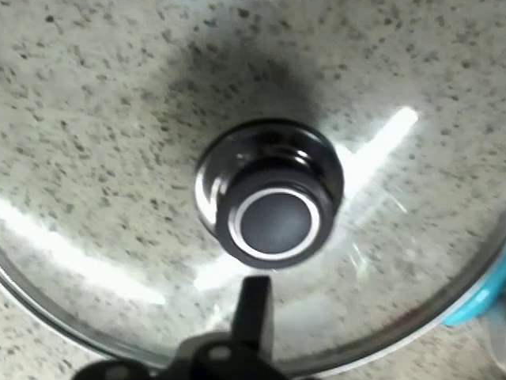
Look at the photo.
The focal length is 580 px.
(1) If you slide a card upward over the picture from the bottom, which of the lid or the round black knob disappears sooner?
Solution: the round black knob
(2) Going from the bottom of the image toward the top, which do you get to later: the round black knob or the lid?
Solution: the lid
